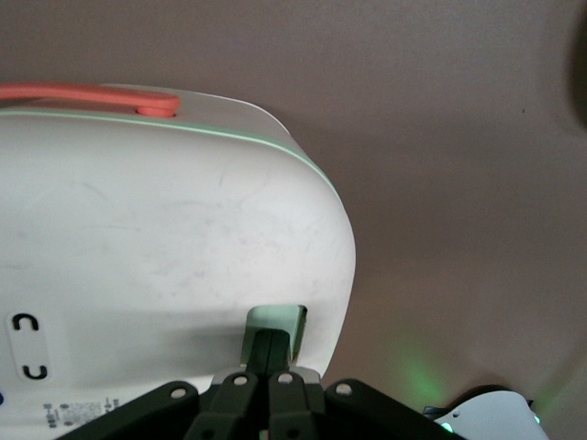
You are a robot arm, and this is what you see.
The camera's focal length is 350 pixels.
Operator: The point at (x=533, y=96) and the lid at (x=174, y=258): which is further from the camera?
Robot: The point at (x=533, y=96).
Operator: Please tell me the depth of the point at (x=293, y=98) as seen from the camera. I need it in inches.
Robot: About 11.3 in.
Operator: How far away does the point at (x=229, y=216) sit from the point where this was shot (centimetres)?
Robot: About 12.6 cm.
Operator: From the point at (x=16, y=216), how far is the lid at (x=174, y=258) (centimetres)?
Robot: About 5.0 cm.
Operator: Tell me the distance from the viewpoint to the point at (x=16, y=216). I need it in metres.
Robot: About 0.112 m.
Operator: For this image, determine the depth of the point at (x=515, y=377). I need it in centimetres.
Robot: About 51.0 cm.
